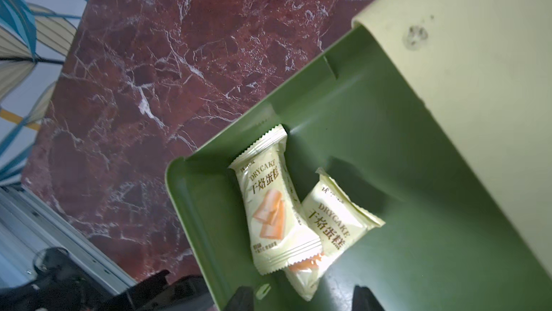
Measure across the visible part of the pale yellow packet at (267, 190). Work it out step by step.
Actual size: about 8.5 cm
Edges: (253, 143), (291, 264)
Size in the image = sqrt((291 - 253)^2 + (264 - 143)^2) = 127 px
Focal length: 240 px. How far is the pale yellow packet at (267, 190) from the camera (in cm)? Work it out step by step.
Distance = focal length * actual size / size in the image = 240 * 8.5 / 127 = 16.1 cm
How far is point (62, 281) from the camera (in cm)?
41.4
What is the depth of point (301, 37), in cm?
35.5
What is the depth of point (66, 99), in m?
0.471
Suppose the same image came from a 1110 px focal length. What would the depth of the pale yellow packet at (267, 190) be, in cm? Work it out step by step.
Distance = focal length * actual size / size in the image = 1110 * 8.5 / 127 = 74.3 cm
